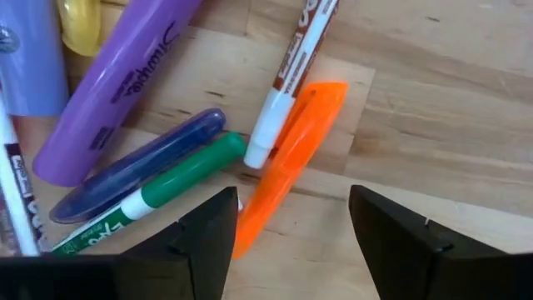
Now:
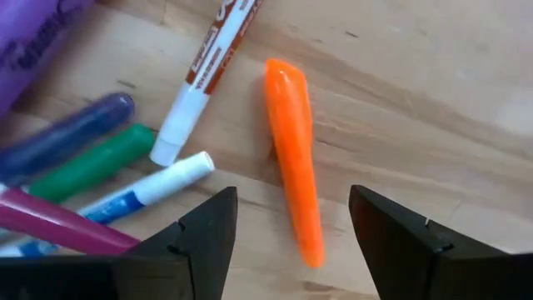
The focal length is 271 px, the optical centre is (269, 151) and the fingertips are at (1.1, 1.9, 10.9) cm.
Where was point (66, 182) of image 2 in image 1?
[170, 189]
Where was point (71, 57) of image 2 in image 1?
[168, 77]
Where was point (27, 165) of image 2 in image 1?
[137, 174]
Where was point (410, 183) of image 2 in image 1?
[506, 169]
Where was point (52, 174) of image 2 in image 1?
[157, 181]
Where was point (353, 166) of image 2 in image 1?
[437, 155]
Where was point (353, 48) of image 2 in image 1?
[436, 34]
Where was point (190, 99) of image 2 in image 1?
[279, 104]
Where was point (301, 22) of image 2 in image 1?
[378, 14]
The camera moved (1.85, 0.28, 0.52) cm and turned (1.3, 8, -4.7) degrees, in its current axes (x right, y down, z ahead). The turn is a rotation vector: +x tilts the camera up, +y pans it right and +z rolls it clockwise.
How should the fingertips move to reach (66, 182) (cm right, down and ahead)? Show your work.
Same point in image 1: (170, 189)
Lens distortion: small
With the camera's turn undone = (170, 189) rotated by (-1.3, -8, 4.7) degrees = (121, 188)
Parallax in x = 121 - 66 = 55 px
Pixels from centre = 121 - 269 = -148 px
Depth = (focal length * move right - pixels from centre * move ahead) / parallax = (271 * 1.85 - (-148) * 0.52) / 55 = (501.35 - (-76.96)) / 55 = 578.31 / 55 = 10.5 cm
Right of the camera = (x - centre x) * depth / focal length = (66 - 269) * 10.5 / 271 = -7.9 cm
Down from the camera = (y - centre y) * depth / focal length = (182 - 151) * 10.5 / 271 = 1.2 cm
From the fingertips = (right, down, depth) - fingertips = (-7.9, 1.2, 10.5) - (1.1, 1.9, 10.9) = (-9.0, -0.7, -0.4) cm
Would closing now pinch that exact spot? no
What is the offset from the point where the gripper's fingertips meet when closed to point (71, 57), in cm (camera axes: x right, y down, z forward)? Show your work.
Same point in image 1: (168, 77)
Lens distortion: small
With the camera's turn undone = (168, 77) rotated by (-1.3, -8, 4.7) degrees = (130, 69)
Parallax in x = 130 - 71 = 59 px
Pixels from centre = 130 - 269 = -139 px
Depth = (focal length * move right - pixels from centre * move ahead) / parallax = (271 * 1.85 - (-139) * 0.52) / 59 = (501.35 - (-72.28)) / 59 = 573.63 / 59 = 9.7 cm
Right of the camera = (x - centre x) * depth / focal length = (71 - 269) * 9.7 / 271 = -7.1 cm
Down from the camera = (y - centre y) * depth / focal length = (57 - 151) * 9.7 / 271 = -3.4 cm
From the fingertips = (right, down, depth) - fingertips = (-7.1, -3.4, 9.7) - (1.1, 1.9, 10.9) = (-8.2, -5.3, -1.2) cm
Would closing now pinch that exact spot? no
